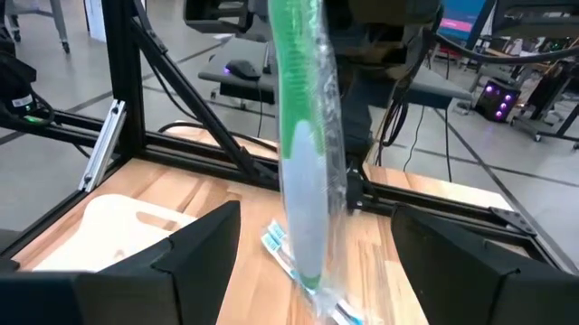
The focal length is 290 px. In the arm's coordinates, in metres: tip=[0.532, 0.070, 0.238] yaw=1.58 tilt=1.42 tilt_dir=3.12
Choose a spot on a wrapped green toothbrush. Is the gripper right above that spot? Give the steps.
Wrapped green toothbrush: pixel (303, 153)
Where the gripper would land: (317, 213)
Error right in the picture: about -0.011 m
Error up in the picture: about -0.007 m (measured in the arm's xy plane; from this camera angle, the point appears above the landing spot)
Picture right, in the arm's axes = (cos(yaw), sin(yaw)) = (cos(1.58), sin(1.58)) = (-0.009, 1.000)
Picture up, in the arm's axes = (-sin(yaw), cos(yaw)) = (-1.000, -0.009)
Move = error right * picture right + error up * picture up = -0.011 * (-0.009, 1.000) + (-0.007) * (-1.000, -0.009) = (0.007, -0.011) m
Goal = tip + move = (0.532, 0.070) + (0.007, -0.011) = (0.539, 0.059) m
Length of the move = sqrt(0.007^2 + (-0.011)^2) = 0.013 m
Lined up (within 0.02 m)? 0.013 < 0.02, so yes
